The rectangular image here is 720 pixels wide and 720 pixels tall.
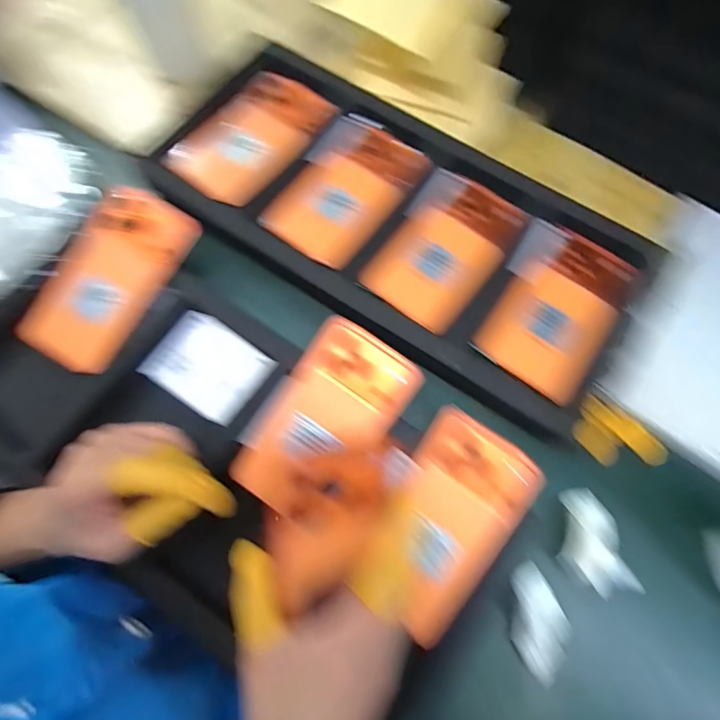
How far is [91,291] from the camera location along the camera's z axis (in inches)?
14.26

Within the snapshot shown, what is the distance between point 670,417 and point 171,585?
44.9cm

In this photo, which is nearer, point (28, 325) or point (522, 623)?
point (522, 623)

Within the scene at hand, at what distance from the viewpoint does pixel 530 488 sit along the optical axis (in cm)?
30.8

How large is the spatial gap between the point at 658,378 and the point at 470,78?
1.181ft

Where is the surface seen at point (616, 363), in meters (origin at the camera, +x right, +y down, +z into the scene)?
(0.238, 0.003, 0.366)

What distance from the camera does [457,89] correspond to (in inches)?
16.71

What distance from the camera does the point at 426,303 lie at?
363 millimetres

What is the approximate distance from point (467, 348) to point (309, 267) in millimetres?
164

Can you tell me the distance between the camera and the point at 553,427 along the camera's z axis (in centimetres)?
32.6

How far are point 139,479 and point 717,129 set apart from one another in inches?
20.91

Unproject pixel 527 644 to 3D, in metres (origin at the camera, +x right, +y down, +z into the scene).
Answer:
(0.132, 0.224, 0.310)

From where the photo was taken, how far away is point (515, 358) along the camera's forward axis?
346 mm

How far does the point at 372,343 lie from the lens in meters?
0.33

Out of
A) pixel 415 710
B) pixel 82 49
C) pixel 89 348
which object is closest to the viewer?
pixel 415 710

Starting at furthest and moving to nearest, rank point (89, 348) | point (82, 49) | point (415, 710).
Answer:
point (82, 49) → point (89, 348) → point (415, 710)

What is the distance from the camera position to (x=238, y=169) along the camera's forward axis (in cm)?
41.5

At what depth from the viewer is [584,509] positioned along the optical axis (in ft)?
1.11

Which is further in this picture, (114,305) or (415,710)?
(114,305)

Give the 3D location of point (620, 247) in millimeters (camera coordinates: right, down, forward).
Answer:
(250, -108, 380)

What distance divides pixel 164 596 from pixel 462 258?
377 millimetres

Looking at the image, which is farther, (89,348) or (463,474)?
(89,348)

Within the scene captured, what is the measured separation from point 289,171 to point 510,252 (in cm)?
24.1
